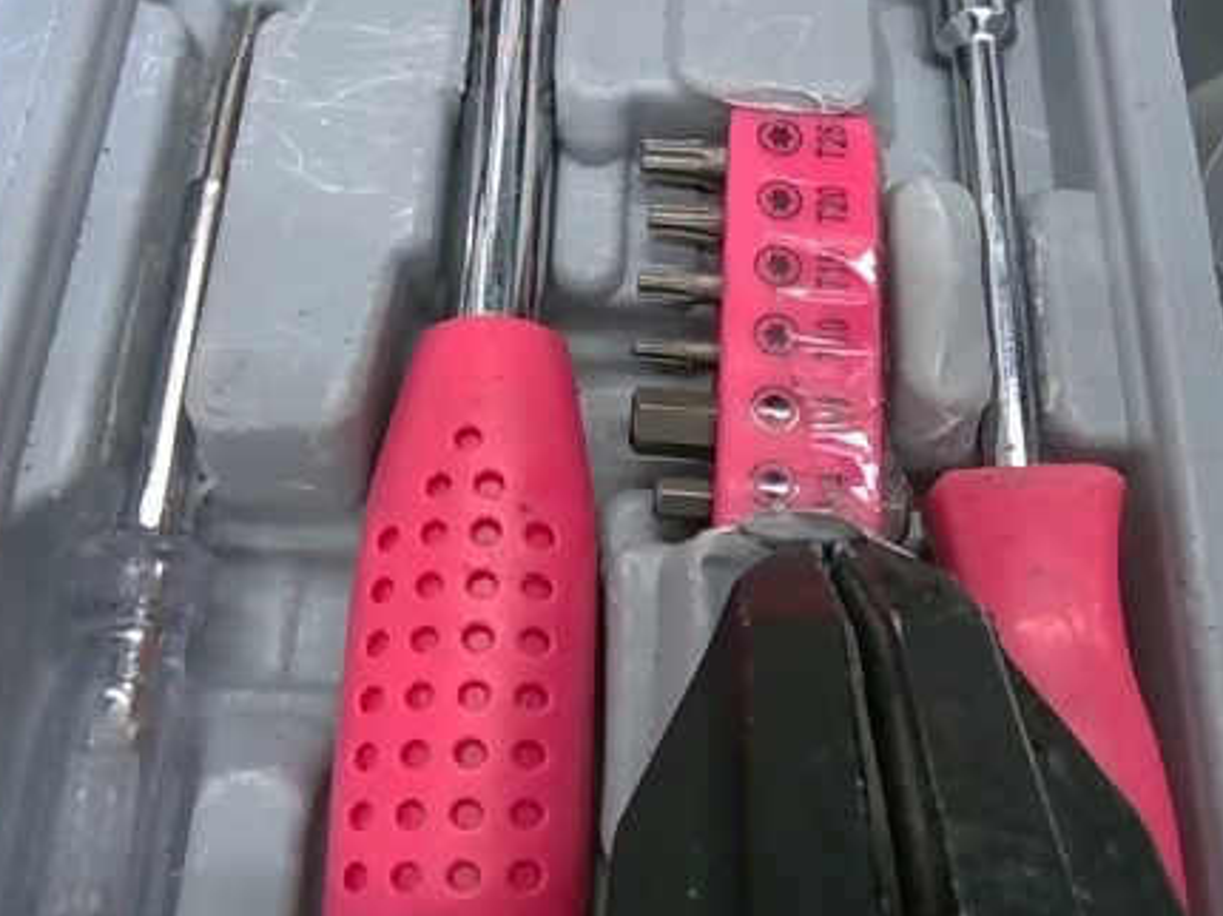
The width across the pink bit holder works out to 16 mm.
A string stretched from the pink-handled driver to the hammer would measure 54 mm.
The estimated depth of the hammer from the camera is 90 mm.
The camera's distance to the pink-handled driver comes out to 102 mm.
